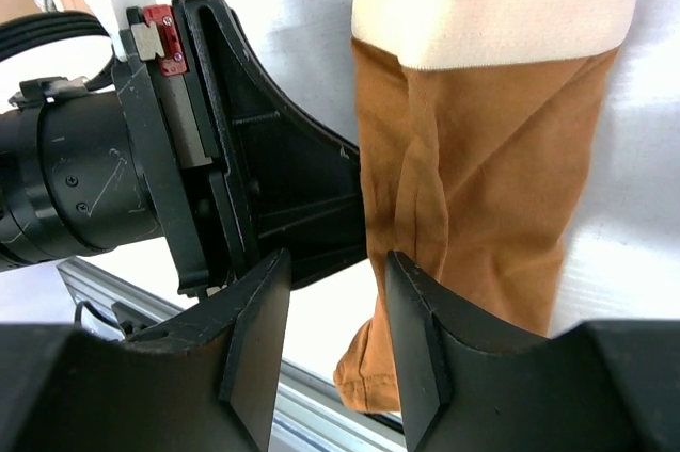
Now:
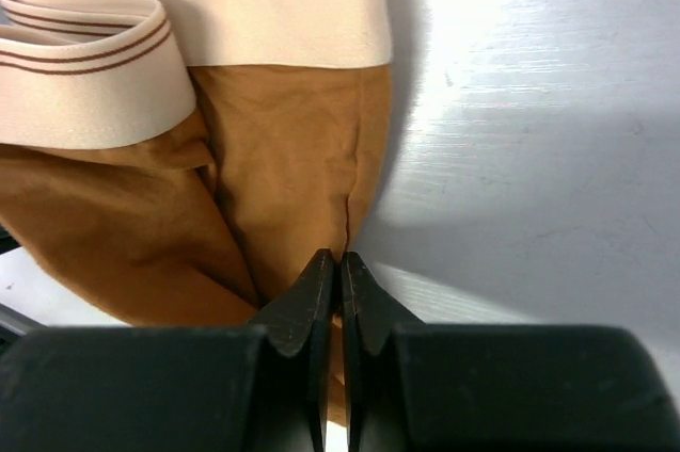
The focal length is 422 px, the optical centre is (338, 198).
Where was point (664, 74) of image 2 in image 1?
out of view
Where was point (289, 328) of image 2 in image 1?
on the gripper
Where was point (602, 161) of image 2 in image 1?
out of view
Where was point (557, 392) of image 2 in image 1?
on the gripper
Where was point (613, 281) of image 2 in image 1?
out of view
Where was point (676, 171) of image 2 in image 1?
out of view
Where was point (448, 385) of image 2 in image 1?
on the gripper
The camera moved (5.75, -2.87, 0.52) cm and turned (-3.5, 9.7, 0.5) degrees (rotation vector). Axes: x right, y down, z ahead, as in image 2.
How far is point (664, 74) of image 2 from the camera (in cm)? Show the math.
In image 1: out of view, so can't triangulate
Depth by eye: about 8.9 cm
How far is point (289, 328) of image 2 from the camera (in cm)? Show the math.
In image 1: it moves with the camera, so can't triangulate
Depth by eye: about 7.7 cm
